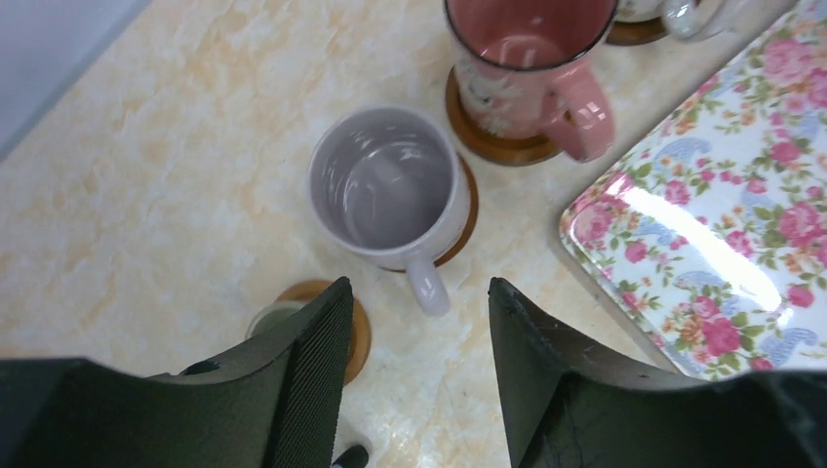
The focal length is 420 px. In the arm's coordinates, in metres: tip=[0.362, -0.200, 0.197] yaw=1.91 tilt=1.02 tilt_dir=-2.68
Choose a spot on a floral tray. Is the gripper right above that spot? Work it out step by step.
Floral tray: pixel (693, 229)
Where the gripper would land: (466, 290)
Error right in the image ≈ 0.163 m
Error up in the image ≈ 0.043 m
Image right, in the arm's axes = (cos(yaw), sin(yaw)) = (cos(1.91), sin(1.91)) = (-0.333, 0.943)
Image up, in the arm's axes = (-sin(yaw), cos(yaw)) = (-0.943, -0.333)
Move = error right * image right + error up * image up = 0.163 * (-0.333, 0.943) + 0.043 * (-0.943, -0.333) = (-0.095, 0.139) m
New position = tip + move = (0.362, -0.200) + (-0.095, 0.139) = (0.267, -0.061) m
Distance to move = sqrt((-0.095)^2 + 0.139^2) = 0.168 m
Lined up (within 0.02 m)? 0.168 >= 0.02, so no
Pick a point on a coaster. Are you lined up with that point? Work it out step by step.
Coaster: pixel (506, 151)
Where the gripper would land: (466, 290)
Error right in the image ≈ 0.033 m
Error up in the image ≈ 0.105 m
Image right, in the arm's axes = (cos(yaw), sin(yaw)) = (cos(1.91), sin(1.91)) = (-0.333, 0.943)
Image up, in the arm's axes = (-sin(yaw), cos(yaw)) = (-0.943, -0.333)
Move = error right * image right + error up * image up = 0.033 * (-0.333, 0.943) + 0.105 * (-0.943, -0.333) = (-0.110, -0.004) m
New position = tip + move = (0.362, -0.200) + (-0.110, -0.004) = (0.252, -0.204) m
Distance to move = sqrt((-0.110)^2 + (-0.004)^2) = 0.110 m
Lined up (within 0.02 m)? 0.110 >= 0.02, so no
